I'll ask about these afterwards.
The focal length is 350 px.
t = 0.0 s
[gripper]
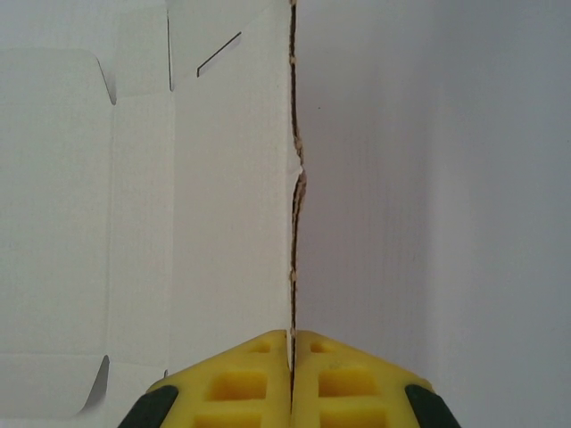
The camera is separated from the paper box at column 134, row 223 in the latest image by 209mm.
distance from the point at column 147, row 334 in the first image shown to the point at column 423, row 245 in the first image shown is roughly 189mm
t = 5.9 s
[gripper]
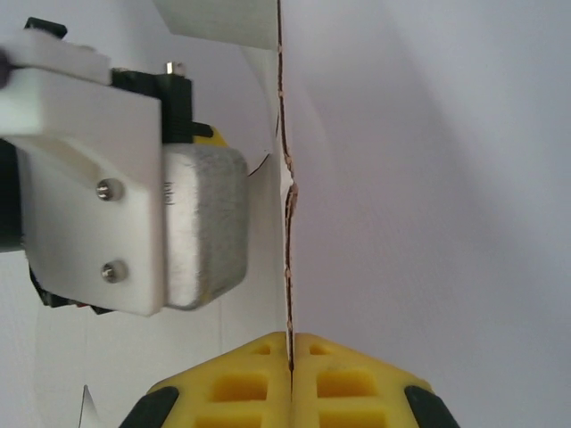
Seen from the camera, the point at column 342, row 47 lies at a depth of 305mm.
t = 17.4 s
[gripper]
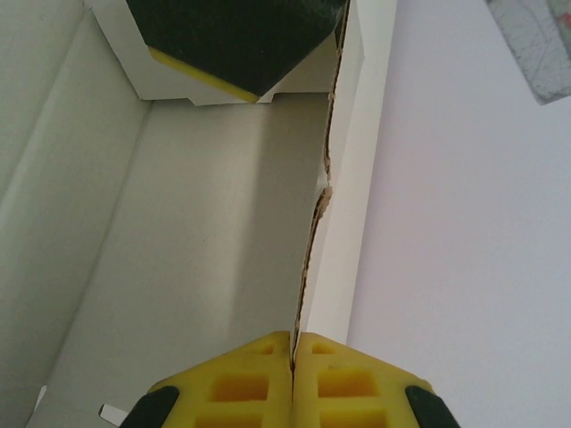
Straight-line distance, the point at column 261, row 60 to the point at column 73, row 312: 133mm.
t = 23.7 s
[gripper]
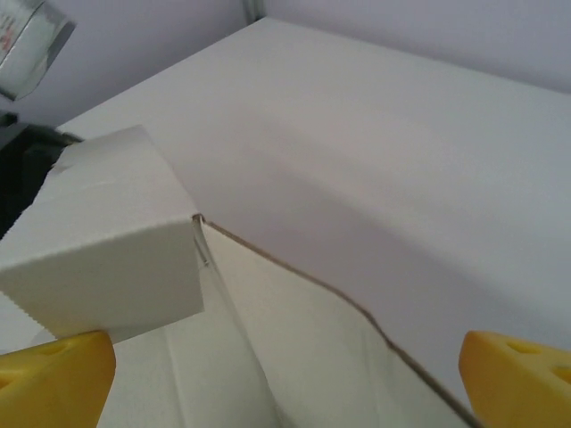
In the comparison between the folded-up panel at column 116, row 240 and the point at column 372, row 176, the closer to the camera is the folded-up panel at column 116, row 240.
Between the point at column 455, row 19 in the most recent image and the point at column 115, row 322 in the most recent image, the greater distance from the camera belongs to the point at column 455, row 19 in the most recent image.
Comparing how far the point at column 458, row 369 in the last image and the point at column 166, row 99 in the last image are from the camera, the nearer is the point at column 458, row 369 in the last image.
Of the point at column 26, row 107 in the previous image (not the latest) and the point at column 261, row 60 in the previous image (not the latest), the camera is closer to the point at column 261, row 60 in the previous image (not the latest).
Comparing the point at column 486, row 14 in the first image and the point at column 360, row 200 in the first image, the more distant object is the point at column 486, row 14 in the first image.
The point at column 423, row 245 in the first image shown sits 246mm from the camera.
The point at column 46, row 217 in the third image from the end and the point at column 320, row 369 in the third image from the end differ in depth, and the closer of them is the point at column 320, row 369 in the third image from the end.
